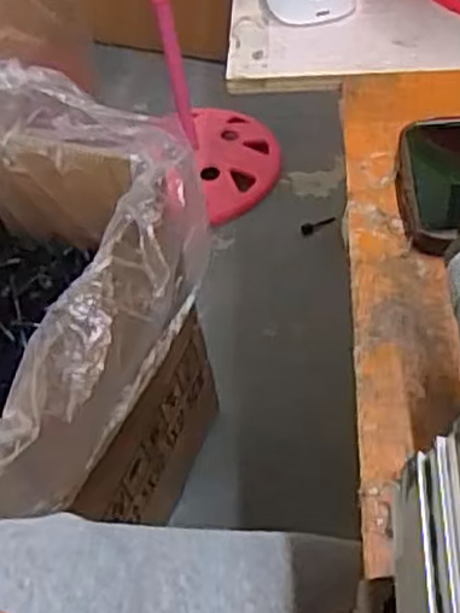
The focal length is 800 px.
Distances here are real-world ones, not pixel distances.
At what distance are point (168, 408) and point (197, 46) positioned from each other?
37.82 inches

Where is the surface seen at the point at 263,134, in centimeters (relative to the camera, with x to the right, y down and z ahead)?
(6.2, -31.2, 142.0)

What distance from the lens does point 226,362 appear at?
1148 mm

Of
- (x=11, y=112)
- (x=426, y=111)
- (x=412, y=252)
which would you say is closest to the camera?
(x=412, y=252)

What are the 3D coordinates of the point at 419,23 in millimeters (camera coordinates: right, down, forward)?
(110, -165, 448)

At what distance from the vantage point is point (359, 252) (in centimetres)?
34.6

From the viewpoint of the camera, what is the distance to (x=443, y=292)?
0.325 metres

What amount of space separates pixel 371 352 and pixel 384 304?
0.081 feet

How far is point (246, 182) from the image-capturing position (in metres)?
1.376

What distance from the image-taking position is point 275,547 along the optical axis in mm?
506

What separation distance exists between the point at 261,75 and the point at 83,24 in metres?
0.900

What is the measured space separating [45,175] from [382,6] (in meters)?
0.487

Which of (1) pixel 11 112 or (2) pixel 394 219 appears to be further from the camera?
(1) pixel 11 112

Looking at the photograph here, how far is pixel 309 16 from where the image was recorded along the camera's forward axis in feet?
1.491

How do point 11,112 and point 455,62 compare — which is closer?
point 455,62

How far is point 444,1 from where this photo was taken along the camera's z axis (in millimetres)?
456

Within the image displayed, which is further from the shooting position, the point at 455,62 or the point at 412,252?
the point at 455,62

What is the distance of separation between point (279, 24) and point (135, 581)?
319 mm

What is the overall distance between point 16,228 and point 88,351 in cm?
33.0

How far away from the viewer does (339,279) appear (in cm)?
120.6

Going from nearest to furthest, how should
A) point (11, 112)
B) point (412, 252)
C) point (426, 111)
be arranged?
point (412, 252)
point (426, 111)
point (11, 112)

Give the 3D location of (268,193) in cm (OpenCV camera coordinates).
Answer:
(6.8, -19.7, 137.2)

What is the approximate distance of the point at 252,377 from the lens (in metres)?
1.134
